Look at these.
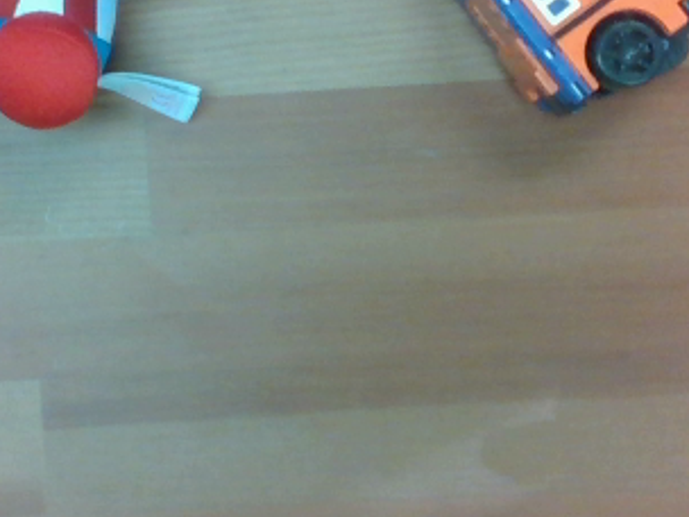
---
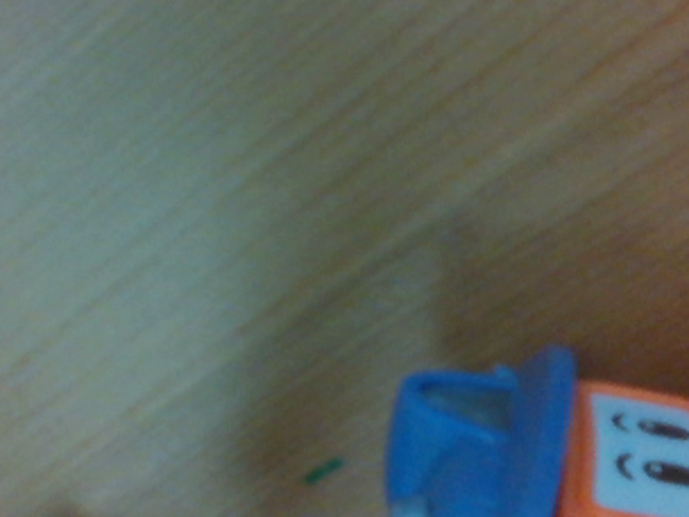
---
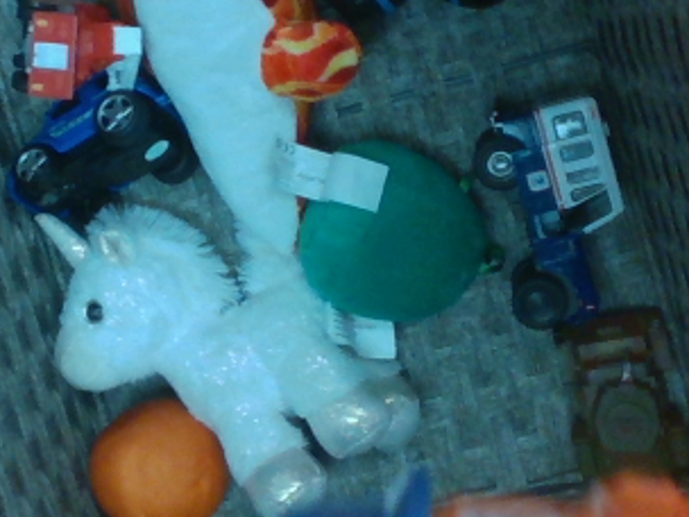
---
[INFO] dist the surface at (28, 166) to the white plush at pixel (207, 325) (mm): 71
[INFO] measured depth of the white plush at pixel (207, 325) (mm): 402
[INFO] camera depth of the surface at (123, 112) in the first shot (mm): 419
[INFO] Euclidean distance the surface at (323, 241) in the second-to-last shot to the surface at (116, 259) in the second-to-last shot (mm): 22
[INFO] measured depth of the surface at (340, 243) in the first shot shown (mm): 424
